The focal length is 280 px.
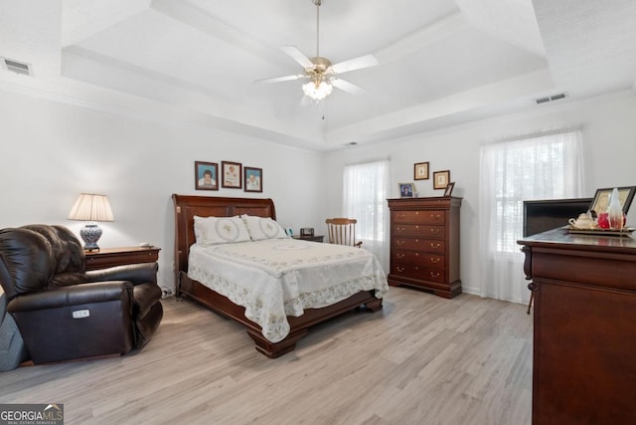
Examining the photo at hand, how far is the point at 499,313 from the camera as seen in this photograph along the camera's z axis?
337cm

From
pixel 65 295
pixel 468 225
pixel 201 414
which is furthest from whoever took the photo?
pixel 468 225

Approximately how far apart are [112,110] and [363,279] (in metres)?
3.79

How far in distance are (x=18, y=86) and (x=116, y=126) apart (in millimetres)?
909

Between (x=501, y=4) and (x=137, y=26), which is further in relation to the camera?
(x=137, y=26)

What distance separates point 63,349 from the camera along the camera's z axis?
2.19 m

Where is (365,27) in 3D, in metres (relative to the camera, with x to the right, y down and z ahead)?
(0.51, -1.99, 3.03)

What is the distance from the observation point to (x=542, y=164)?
351 cm

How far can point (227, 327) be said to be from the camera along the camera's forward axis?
2.97 metres

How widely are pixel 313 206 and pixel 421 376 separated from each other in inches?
168

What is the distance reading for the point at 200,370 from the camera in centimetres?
218

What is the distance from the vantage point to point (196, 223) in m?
4.07

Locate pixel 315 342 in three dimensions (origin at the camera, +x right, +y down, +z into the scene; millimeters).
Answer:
(-23, 1218, 2639)

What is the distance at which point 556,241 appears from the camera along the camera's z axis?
3.86 ft

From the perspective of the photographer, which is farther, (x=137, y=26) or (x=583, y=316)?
(x=137, y=26)

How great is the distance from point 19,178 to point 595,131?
6.43 meters

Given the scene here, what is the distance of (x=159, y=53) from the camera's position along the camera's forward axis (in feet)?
10.5

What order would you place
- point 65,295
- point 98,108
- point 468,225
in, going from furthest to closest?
point 468,225 → point 98,108 → point 65,295

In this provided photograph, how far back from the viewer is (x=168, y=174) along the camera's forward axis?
4102mm

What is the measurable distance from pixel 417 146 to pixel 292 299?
350 centimetres

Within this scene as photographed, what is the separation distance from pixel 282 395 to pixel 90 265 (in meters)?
2.57

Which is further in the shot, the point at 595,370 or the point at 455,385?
the point at 455,385

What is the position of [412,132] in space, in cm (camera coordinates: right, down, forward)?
(157, -131, 466)
